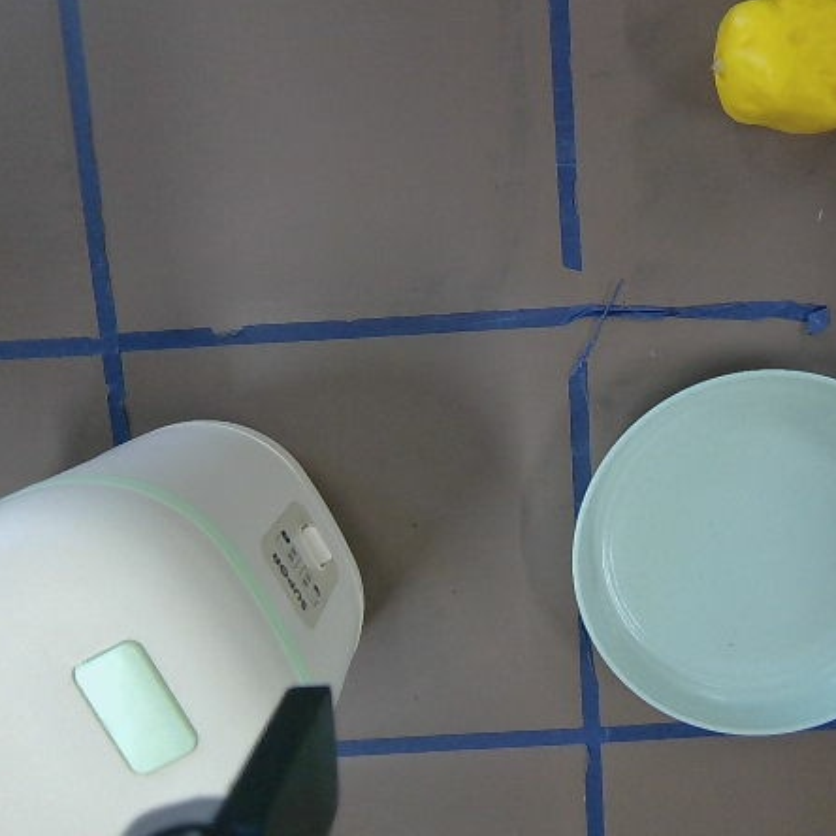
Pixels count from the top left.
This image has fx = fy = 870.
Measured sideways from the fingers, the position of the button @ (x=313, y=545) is 11 centimetres to the left.
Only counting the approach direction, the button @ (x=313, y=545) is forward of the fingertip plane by 23 centimetres.
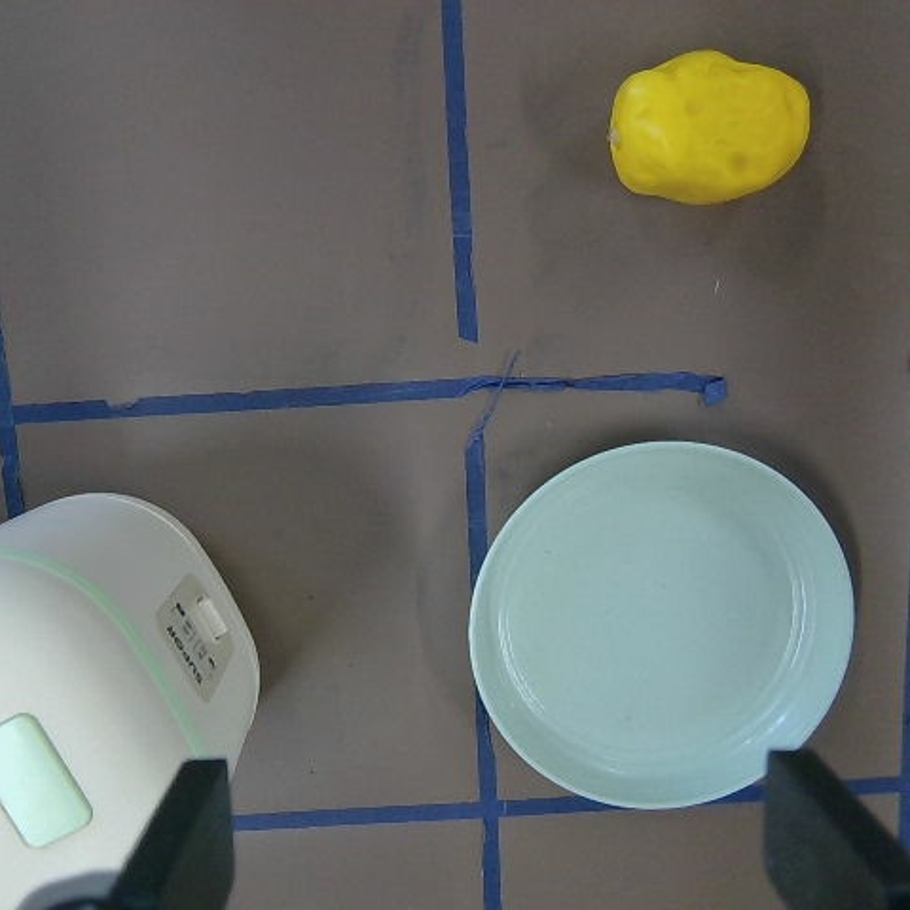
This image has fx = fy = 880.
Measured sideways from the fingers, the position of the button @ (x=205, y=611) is 11 centimetres to the left.
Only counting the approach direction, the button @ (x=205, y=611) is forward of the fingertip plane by 24 centimetres.
